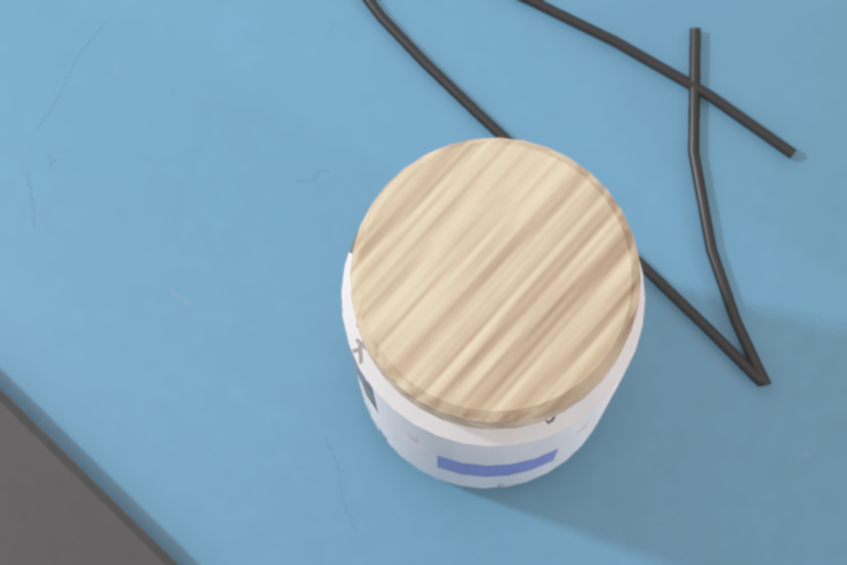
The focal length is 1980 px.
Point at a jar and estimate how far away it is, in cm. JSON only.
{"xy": [491, 310], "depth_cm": 40.6}
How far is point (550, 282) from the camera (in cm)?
40.7
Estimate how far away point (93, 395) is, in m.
0.515
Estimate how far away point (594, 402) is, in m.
0.421
